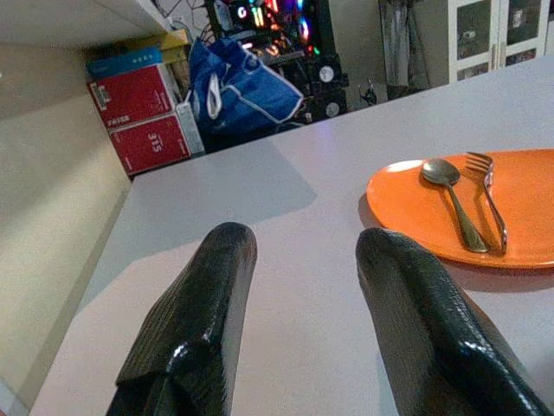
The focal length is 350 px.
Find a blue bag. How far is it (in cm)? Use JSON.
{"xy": [239, 97], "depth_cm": 86.4}
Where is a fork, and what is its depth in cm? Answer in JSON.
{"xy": [481, 164], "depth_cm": 39.7}
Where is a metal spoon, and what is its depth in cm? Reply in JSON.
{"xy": [439, 172], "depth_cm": 41.3}
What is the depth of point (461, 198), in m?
0.371
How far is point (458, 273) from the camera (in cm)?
28.6
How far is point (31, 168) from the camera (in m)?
0.455
